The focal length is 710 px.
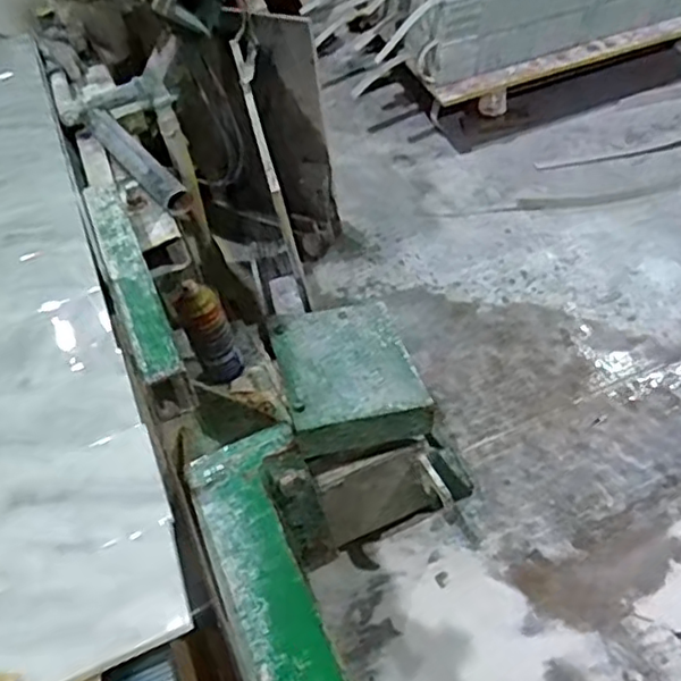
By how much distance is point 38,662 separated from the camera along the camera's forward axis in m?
0.460

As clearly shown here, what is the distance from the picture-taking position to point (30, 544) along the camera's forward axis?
550mm

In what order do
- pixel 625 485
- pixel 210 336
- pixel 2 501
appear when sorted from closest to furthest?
pixel 2 501 → pixel 210 336 → pixel 625 485

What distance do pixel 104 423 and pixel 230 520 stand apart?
0.146 metres

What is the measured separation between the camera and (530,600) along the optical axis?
1.161 m

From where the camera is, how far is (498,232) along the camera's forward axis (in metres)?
1.735

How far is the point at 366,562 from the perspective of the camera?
4.029ft

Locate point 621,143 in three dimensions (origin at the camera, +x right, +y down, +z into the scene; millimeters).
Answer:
(757, -531, 1904)

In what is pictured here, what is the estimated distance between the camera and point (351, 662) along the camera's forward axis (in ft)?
3.720

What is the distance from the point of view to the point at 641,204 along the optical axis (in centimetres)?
172.4

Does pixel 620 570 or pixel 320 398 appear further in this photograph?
pixel 620 570

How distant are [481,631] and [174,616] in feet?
2.637

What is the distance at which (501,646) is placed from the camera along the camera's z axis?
1.128 metres

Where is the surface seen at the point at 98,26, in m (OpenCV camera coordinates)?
(-0.421, -0.545, 1.227)

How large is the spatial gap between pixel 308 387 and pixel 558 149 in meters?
1.214

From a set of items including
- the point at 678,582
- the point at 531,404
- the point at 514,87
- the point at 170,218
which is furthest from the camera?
the point at 514,87

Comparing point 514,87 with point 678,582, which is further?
point 514,87

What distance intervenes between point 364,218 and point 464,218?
0.254 meters

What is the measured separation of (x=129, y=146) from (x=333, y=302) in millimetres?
775

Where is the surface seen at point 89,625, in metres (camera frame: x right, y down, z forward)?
(-0.170, 0.193, 0.477)

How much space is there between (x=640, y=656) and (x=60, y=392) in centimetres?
94.1

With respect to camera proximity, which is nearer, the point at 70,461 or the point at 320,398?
the point at 70,461

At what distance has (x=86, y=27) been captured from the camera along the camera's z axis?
47.80 inches
